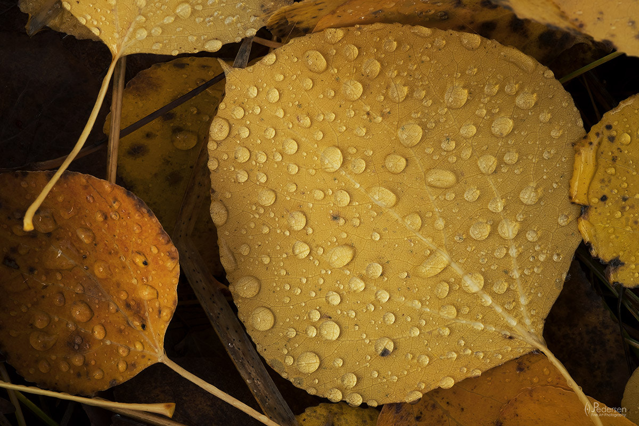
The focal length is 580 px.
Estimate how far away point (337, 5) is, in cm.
8.7
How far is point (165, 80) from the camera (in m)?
0.103
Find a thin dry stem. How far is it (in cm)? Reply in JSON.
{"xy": [73, 151], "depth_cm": 7.8}
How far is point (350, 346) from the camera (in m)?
0.086
